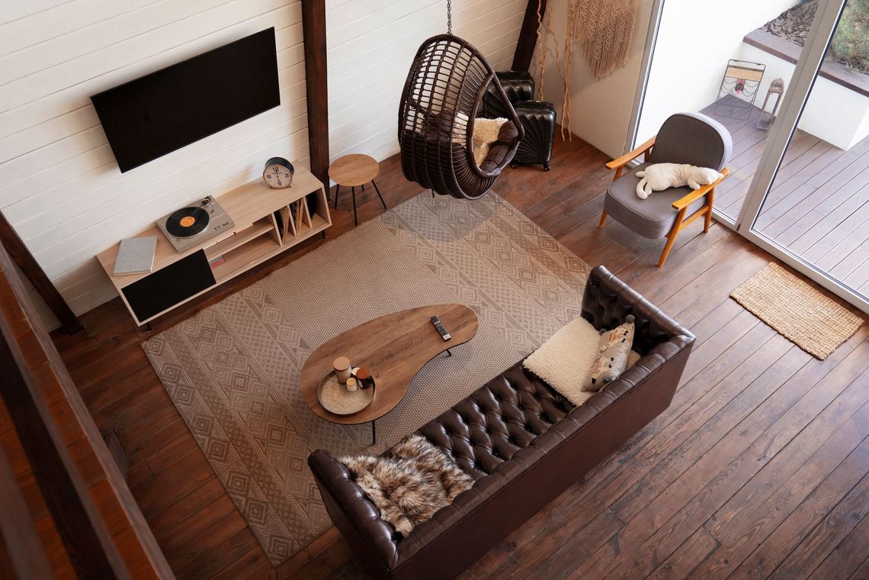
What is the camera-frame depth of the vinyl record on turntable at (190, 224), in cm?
473.0
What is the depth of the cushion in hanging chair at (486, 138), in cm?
529.3
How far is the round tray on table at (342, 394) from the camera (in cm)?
400.8
